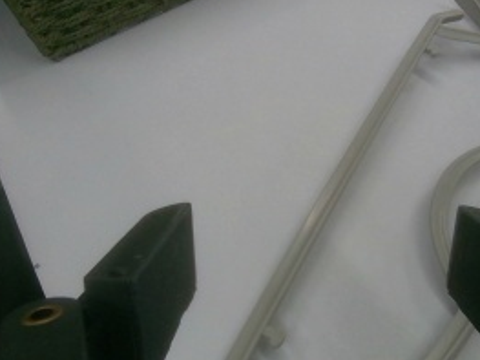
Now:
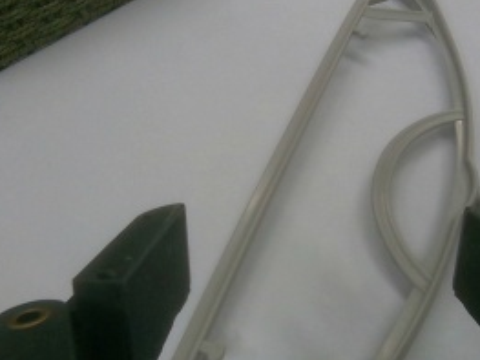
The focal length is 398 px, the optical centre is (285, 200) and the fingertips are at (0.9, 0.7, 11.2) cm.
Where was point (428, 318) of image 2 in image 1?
[472, 335]
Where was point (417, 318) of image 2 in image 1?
[463, 334]
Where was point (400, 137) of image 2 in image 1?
[461, 161]
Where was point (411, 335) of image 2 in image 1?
[456, 348]
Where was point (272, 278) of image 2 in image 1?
[331, 277]
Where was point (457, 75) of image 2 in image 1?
out of view
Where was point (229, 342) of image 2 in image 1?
[287, 330]
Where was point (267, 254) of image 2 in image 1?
[327, 255]
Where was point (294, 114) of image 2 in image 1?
[362, 125]
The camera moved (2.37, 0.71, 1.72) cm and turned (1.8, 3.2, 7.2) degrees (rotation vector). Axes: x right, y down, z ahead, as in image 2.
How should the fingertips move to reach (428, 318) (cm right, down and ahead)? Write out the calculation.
Same point in image 1: (472, 335)
Lens distortion: small
With the camera's turn undone = (472, 335) rotated by (-1.8, -3.2, -7.2) degrees = (463, 323)
Disparity in x = 463 - 428 = 35 px
Pixels from centre = 463 - 285 = 178 px
Depth = (focal length * move right - pixels from centre * move ahead) / disparity = (398 * 2.37 - 178 * 1.72) / 35 = (943.26 - 306.16) / 35 = 637.1 / 35 = 18.2 cm
Right of the camera = (x - centre x) * depth / focal length = (428 - 285) * 18.2 / 398 = 6.5 cm
Down from the camera = (y - centre y) * depth / focal length = (318 - 200) * 18.2 / 398 = 5.4 cm
Offset = (right, down, depth) - fingertips = (6.5, 5.4, 18.2) - (0.9, 0.7, 11.2) = (5.6, 4.7, 7.0) cm
Between the fingers? no
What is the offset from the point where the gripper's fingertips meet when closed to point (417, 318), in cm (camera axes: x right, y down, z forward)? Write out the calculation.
Same point in image 1: (463, 334)
Lens distortion: small
With the camera's turn undone = (463, 334) rotated by (-1.8, -3.2, -7.2) degrees = (454, 323)
Disparity in x = 454 - 417 = 37 px
Pixels from centre = 454 - 285 = 169 px
Depth = (focal length * move right - pixels from centre * move ahead) / disparity = (398 * 2.37 - 169 * 1.72) / 37 = (943.26 - 290.68) / 37 = 652.58 / 37 = 17.6 cm
Right of the camera = (x - centre x) * depth / focal length = (417 - 285) * 17.6 / 398 = 5.8 cm
Down from the camera = (y - centre y) * depth / focal length = (318 - 200) * 17.6 / 398 = 5.2 cm
Offset = (right, down, depth) - fingertips = (5.8, 5.2, 17.6) - (0.9, 0.7, 11.2) = (4.9, 4.5, 6.4) cm
Between the fingers? no
